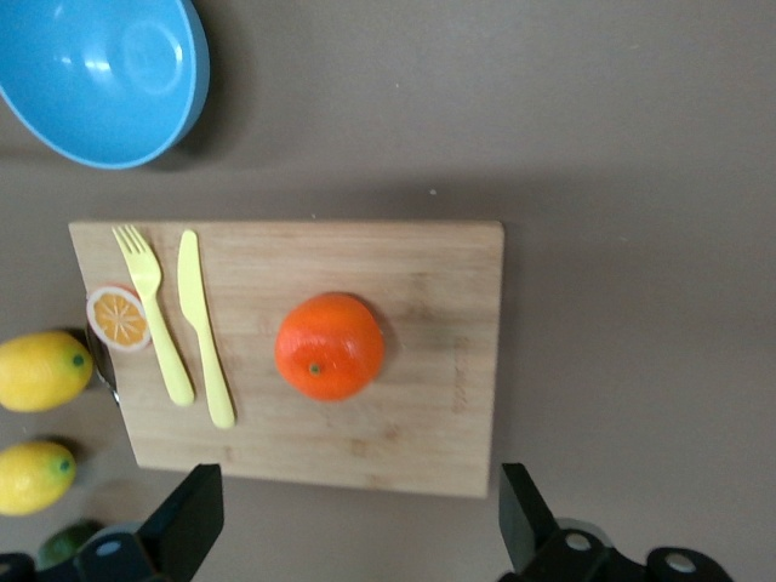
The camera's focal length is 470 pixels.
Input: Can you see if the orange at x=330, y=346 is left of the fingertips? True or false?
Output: true
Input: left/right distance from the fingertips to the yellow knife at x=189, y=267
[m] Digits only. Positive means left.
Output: +0.145
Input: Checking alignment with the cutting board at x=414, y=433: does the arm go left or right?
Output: right
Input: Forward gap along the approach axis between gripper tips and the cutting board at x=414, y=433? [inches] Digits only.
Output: 8.7
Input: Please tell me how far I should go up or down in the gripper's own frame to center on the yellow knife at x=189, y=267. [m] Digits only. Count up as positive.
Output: +0.067
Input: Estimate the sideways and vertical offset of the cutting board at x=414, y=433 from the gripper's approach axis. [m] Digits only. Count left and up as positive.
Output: (-0.028, -0.072)
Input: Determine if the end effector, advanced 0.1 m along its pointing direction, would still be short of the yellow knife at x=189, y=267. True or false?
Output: true
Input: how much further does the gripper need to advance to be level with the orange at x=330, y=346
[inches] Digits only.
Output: 5.7
